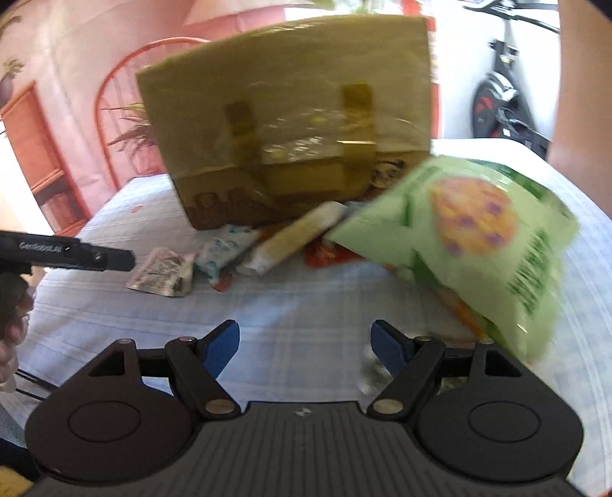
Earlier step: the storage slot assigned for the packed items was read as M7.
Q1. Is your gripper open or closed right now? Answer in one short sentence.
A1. My gripper is open.

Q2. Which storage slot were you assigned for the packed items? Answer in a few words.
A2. Slot M7

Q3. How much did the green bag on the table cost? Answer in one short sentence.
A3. I can't tell the green bag's price from this photo.

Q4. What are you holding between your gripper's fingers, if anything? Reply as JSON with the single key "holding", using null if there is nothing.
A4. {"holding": null}

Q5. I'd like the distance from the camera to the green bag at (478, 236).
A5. Around 0.120m

